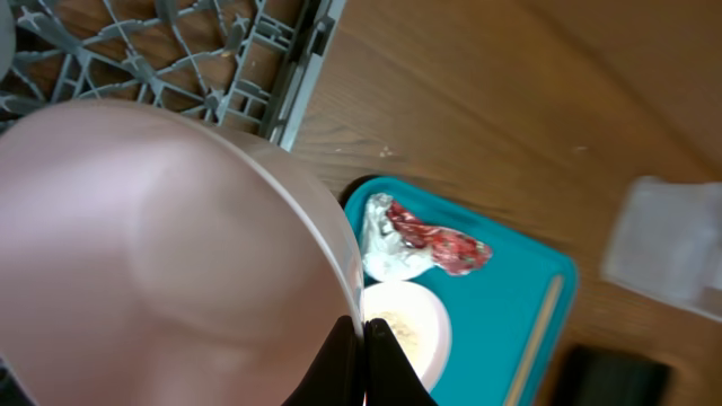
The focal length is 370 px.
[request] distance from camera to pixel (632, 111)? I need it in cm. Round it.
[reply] about 58 cm
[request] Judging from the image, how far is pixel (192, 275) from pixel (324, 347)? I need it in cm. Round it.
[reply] about 7 cm
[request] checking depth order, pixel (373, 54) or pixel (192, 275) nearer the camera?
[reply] pixel (192, 275)
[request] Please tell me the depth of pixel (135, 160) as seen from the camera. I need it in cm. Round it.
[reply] about 11 cm
